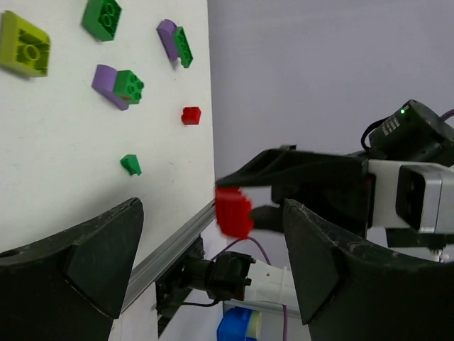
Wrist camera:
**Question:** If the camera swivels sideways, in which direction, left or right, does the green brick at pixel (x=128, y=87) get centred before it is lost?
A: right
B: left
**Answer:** B: left

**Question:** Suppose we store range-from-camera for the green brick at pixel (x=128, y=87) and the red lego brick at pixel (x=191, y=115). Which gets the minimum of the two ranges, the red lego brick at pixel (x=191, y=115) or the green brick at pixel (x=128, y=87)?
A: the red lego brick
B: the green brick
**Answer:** B: the green brick

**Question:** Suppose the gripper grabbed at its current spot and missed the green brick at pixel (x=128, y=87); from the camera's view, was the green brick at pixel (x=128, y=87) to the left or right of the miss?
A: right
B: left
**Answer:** B: left

